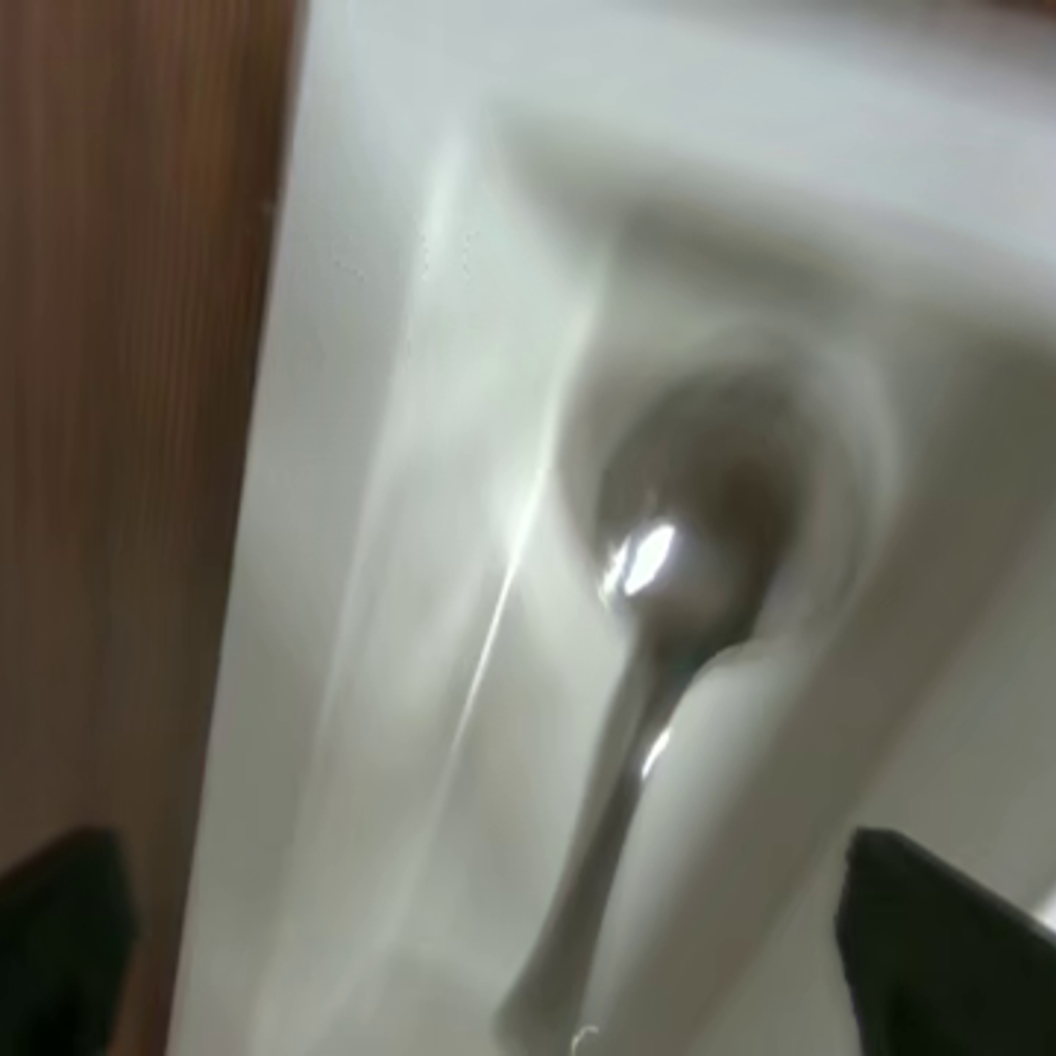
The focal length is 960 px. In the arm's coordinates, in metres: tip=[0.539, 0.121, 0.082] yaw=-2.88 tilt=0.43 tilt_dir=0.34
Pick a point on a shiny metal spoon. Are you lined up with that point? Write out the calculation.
Shiny metal spoon: pixel (705, 494)
Where the gripper would land: (679, 531)
Gap right in the picture ≈ 0.004 m
Gap up in the picture ≈ 0.007 m
Picture right, in the arm's axes = (cos(yaw), sin(yaw)) = (cos(-2.88), sin(-2.88)) = (-0.966, -0.259)
Picture up, in the arm's axes = (-sin(yaw), cos(yaw)) = (0.259, -0.966)
Move = gap right * picture right + gap up * picture up = 0.004 * (-0.966, -0.259) + 0.007 * (0.259, -0.966) = (-0.002, -0.008) m
New position = tip + move = (0.539, 0.121) + (-0.002, -0.008) = (0.537, 0.113) m
Length of the move = sqrt((-0.002)^2 + (-0.008)^2) = 0.008 m
Lined up (within 0.02 m)? 0.008 < 0.02, so yes
